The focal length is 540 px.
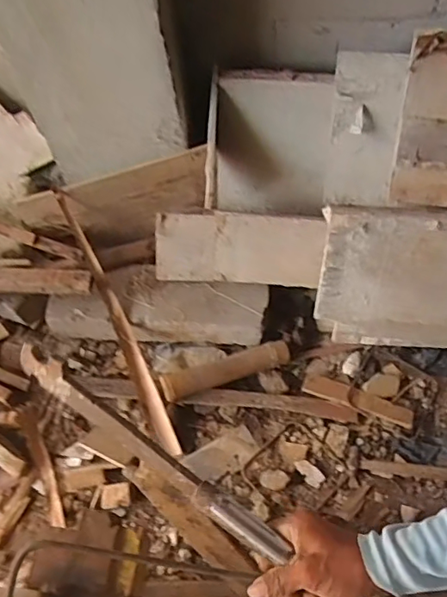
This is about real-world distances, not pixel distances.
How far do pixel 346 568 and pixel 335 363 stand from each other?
1131mm

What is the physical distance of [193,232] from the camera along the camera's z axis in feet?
4.73

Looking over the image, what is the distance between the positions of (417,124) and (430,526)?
107.7 centimetres

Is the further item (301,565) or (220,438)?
(220,438)

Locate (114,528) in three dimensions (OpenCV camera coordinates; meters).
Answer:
(-0.116, 0.247, 0.555)

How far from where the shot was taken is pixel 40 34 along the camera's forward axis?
4.103ft

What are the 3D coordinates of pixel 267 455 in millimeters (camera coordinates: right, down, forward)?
(116, 413, 1367)

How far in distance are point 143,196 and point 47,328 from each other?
466 millimetres

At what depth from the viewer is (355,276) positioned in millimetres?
1333

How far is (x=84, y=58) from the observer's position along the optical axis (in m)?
1.29

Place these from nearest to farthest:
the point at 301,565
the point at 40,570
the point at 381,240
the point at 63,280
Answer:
the point at 301,565
the point at 40,570
the point at 381,240
the point at 63,280

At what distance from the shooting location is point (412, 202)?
1.33 m

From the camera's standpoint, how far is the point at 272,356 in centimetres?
145.6

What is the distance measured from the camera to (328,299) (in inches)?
53.98

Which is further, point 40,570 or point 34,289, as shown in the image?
point 34,289

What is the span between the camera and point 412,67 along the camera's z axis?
125.6 centimetres

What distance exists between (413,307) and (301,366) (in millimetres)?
348

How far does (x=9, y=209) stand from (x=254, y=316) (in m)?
0.76

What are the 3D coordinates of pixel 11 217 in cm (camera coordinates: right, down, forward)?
(-58.9, -21.1, 162.6)

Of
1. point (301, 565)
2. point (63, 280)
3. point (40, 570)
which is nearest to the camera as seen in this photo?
point (301, 565)

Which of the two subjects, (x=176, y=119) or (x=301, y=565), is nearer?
(x=301, y=565)

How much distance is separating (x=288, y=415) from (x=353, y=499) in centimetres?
27.5

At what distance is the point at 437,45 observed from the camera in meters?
1.23
